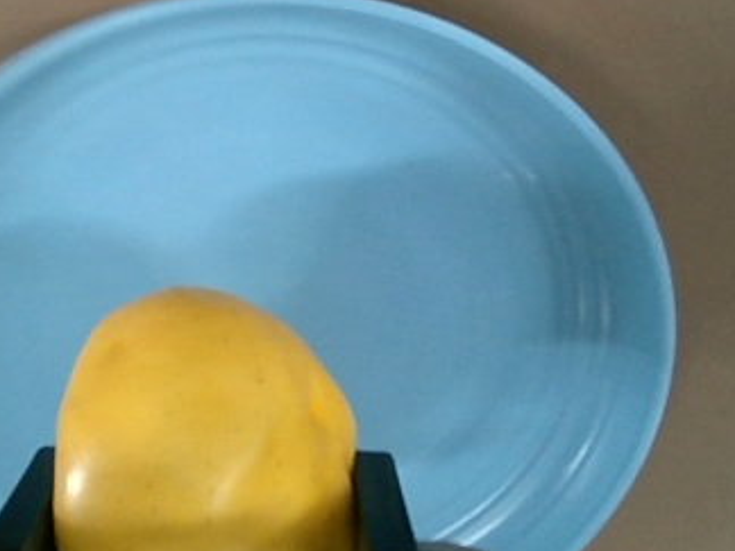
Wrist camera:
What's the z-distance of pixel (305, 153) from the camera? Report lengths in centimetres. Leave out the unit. 20
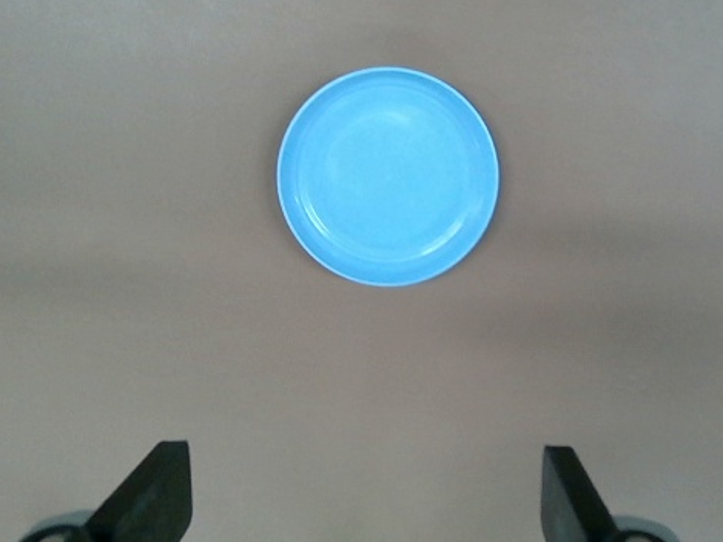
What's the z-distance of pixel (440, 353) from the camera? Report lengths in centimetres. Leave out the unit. 61
